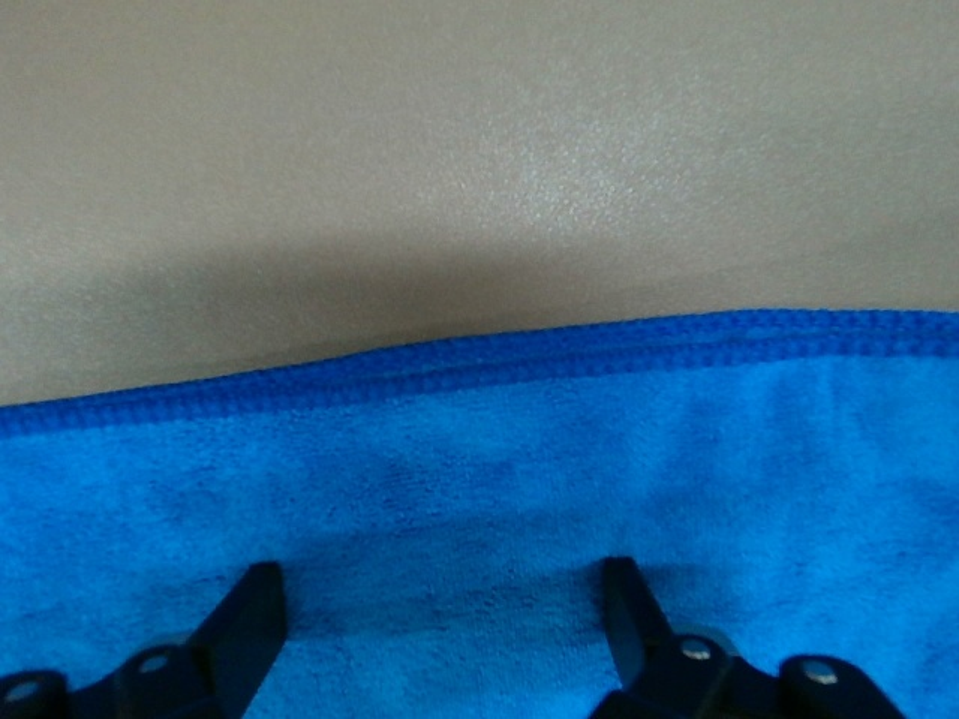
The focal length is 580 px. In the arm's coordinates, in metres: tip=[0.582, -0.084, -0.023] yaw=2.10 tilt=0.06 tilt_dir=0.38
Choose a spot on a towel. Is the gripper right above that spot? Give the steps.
Towel: at (493, 448)
Going straight down, the gripper lands at: (444, 572)
Error right in the image: about 0.014 m
Error up in the image: about 0.043 m
Image right, in the arm's axes = (cos(yaw), sin(yaw)) = (cos(2.10), sin(2.10)) = (-0.505, 0.863)
Image up, in the arm's axes = (-sin(yaw), cos(yaw)) = (-0.863, -0.505)
Move = error right * image right + error up * image up = 0.014 * (-0.505, 0.863) + 0.043 * (-0.863, -0.505) = (-0.044, -0.010) m
New position = tip + move = (0.582, -0.084) + (-0.044, -0.010) = (0.538, -0.094) m
Distance to move = sqrt((-0.044)^2 + (-0.010)^2) = 0.045 m
Lined up (within 0.02 m)? 0.045 >= 0.02, so no
